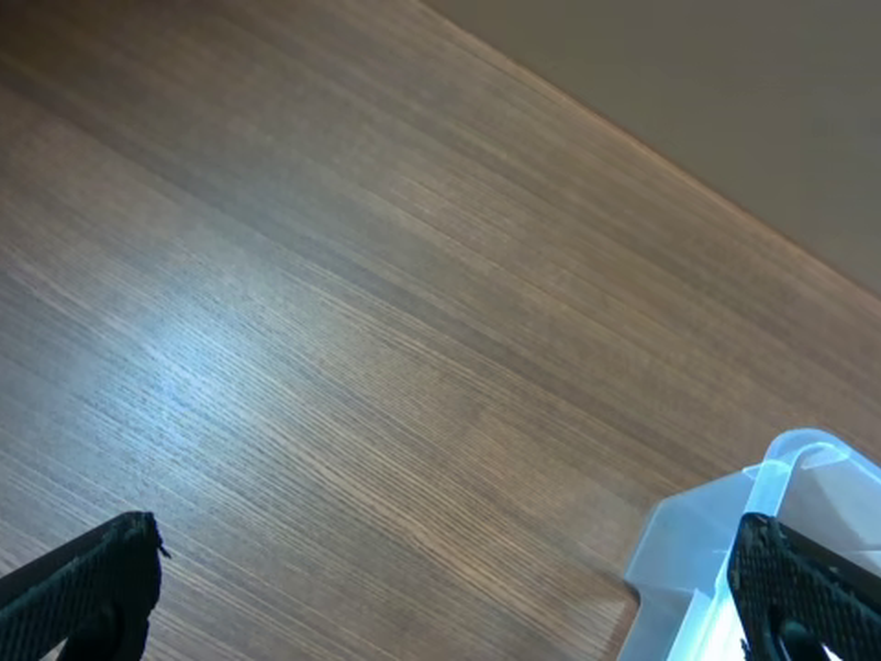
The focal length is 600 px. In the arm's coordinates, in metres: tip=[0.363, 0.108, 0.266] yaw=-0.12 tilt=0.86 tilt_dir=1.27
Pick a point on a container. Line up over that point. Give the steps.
Container: at (812, 485)
Going straight down, the gripper lands at: (351, 562)
Gap right in the image ≈ 0.229 m
Gap up in the image ≈ 0.039 m
Image right, in the arm's axes = (cos(yaw), sin(yaw)) = (cos(-0.12), sin(-0.12)) = (0.993, -0.120)
Image up, in the arm's axes = (-sin(yaw), cos(yaw)) = (0.120, 0.993)
Move = gap right * image right + gap up * image up = 0.229 * (0.993, -0.120) + 0.039 * (0.120, 0.993) = (0.232, 0.011) m
Goal = tip + move = (0.363, 0.108) + (0.232, 0.011) = (0.595, 0.119) m
Length of the move = sqrt(0.232^2 + 0.011^2) = 0.232 m
Lined up already (within 0.02 m)? 0.232 >= 0.02, so no
